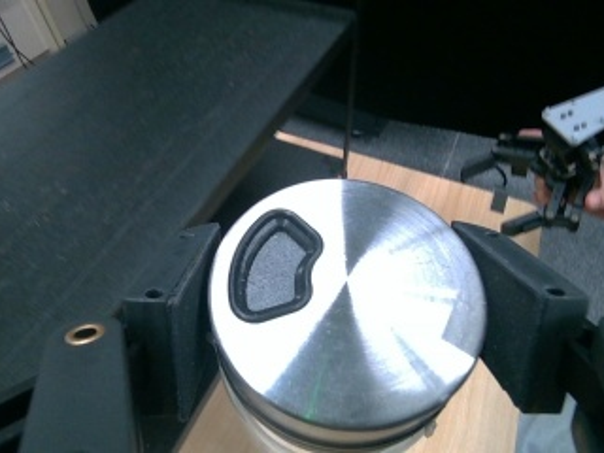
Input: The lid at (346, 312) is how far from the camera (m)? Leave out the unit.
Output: 0.078
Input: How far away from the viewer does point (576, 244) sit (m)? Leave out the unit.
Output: 1.438
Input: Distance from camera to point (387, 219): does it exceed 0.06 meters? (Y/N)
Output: Y
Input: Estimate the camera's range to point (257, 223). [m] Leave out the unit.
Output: 0.089
